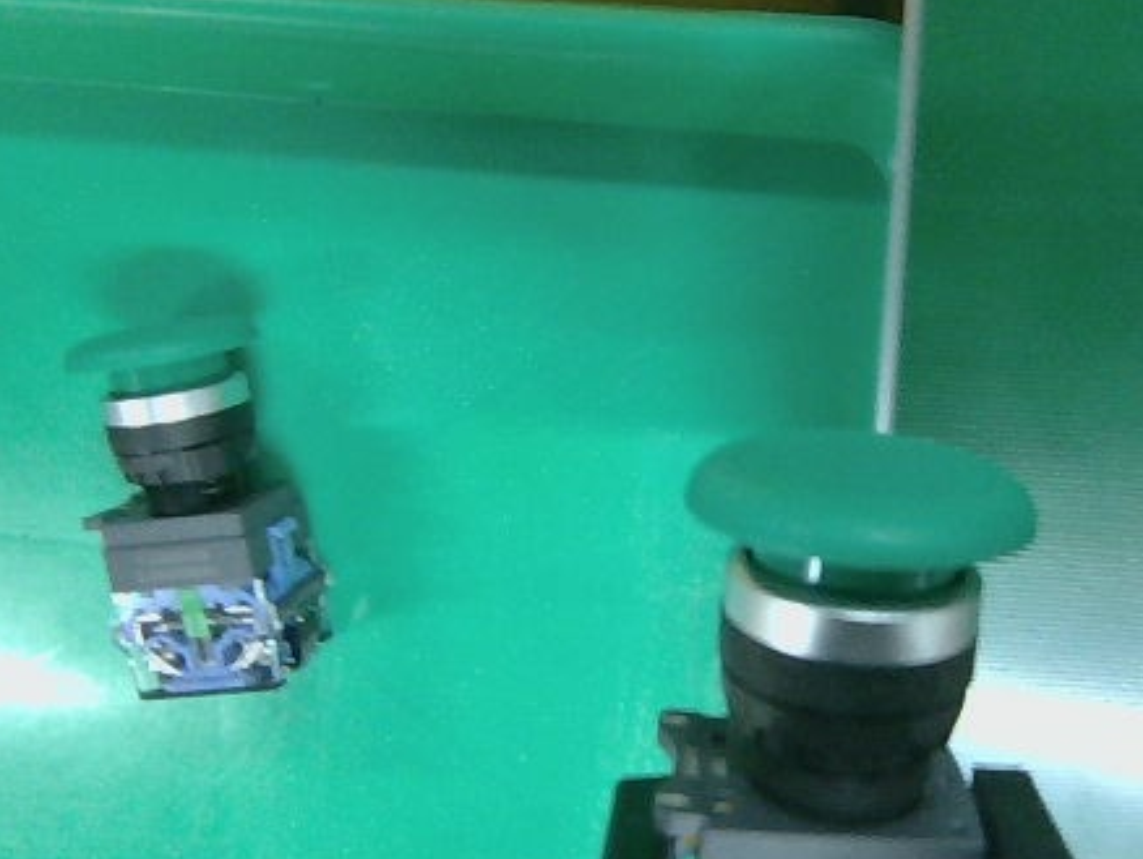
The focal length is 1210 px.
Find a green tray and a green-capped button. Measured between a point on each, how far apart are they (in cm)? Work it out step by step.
Green tray: at (549, 251), depth ≈ 26.5 cm
Green-capped button: at (844, 499), depth ≈ 14.0 cm
Offset in the image plane ≈ 6.9 cm
Depth offset = 26.5 - 14.0 = 12.5 cm
Straight-line distance = sqrt(offset in the image plane^2 + depth offset^2) = sqrt(6.9^2 + 12.5^2) = 14.3 cm
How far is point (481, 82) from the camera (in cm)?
24.9
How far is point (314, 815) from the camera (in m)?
0.292
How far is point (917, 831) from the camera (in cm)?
13.5
